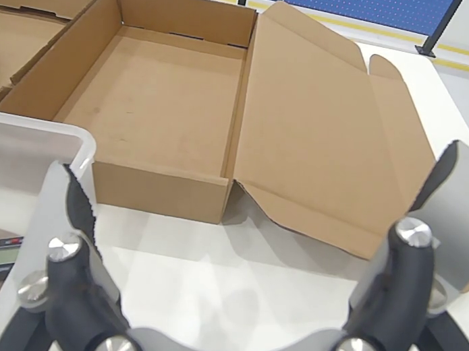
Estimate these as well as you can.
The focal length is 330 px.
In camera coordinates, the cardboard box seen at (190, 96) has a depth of 0.418 m.
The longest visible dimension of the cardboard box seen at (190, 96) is 0.476 m.
